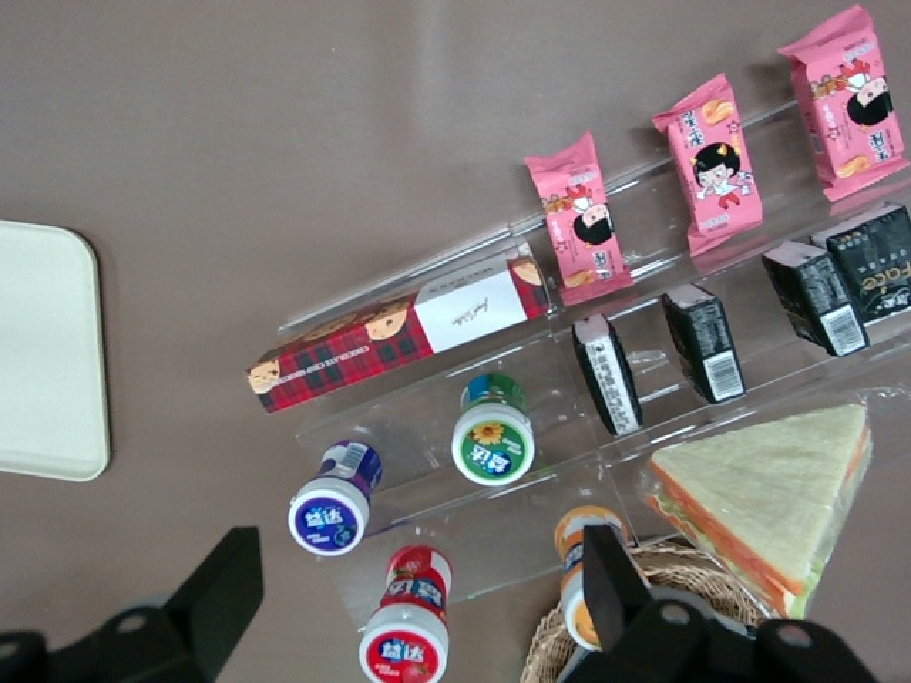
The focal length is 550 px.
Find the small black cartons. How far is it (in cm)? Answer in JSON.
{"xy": [705, 342], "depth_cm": 36.1}
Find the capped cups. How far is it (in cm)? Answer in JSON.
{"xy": [491, 436], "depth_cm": 35.9}
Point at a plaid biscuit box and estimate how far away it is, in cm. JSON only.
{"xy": [397, 342], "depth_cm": 40.7}
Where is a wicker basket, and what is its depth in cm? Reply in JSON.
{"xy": [672, 579], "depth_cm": 54.7}
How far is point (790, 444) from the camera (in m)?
0.337
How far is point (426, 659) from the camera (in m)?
0.336
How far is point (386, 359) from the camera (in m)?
0.413
